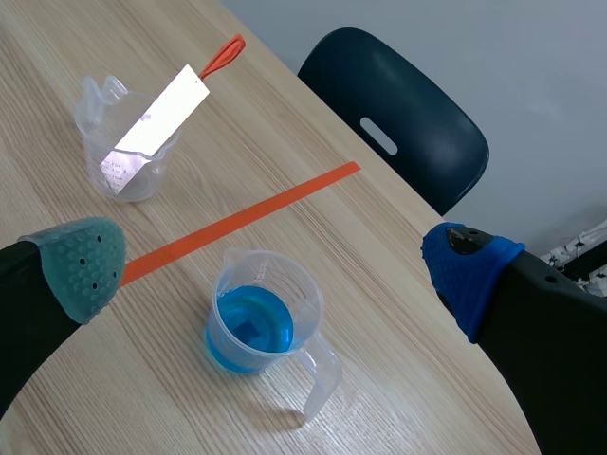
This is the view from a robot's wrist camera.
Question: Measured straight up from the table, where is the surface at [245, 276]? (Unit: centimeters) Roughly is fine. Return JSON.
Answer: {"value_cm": 6}

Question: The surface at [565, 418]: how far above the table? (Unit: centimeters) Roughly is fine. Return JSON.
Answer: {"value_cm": 30}

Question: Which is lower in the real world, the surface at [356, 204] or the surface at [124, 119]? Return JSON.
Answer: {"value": "surface at [356, 204]"}

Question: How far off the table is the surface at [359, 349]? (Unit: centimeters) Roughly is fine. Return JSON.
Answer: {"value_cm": 0}

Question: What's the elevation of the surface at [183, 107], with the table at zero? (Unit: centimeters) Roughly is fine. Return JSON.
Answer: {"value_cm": 12}

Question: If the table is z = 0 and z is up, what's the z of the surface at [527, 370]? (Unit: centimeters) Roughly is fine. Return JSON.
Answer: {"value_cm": 30}

